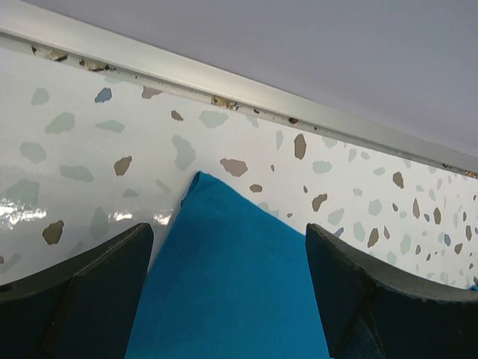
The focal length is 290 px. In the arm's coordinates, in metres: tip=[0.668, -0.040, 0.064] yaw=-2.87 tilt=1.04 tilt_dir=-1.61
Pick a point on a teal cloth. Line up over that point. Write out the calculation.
Teal cloth: at (228, 295)
Where the gripper would land: (199, 227)
Gap right in the picture ≈ 0.022 m
Gap up in the picture ≈ -0.044 m
Picture right, in the arm's axes = (cos(yaw), sin(yaw)) = (cos(-2.87), sin(-2.87)) = (-0.963, -0.268)
Picture up, in the arm's axes = (-sin(yaw), cos(yaw)) = (0.268, -0.963)
Move = gap right × picture right + gap up × picture up = 0.022 × (-0.963, -0.268) + (-0.044) × (0.268, -0.963) = (-0.033, 0.036) m
Target = tip + move = (0.668, -0.040) + (-0.033, 0.036) = (0.635, -0.004) m
Length of the move = √((-0.033)² + 0.036²) = 0.049 m
Lined up before the move (within 0.02 m)? 0.049 ≥ 0.02, so no
